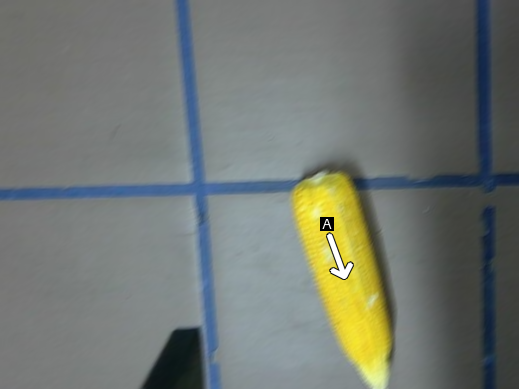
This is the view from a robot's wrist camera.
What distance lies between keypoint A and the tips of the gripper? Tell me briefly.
The straight-line distance between the gripper tips and keypoint A is 254 millimeters.
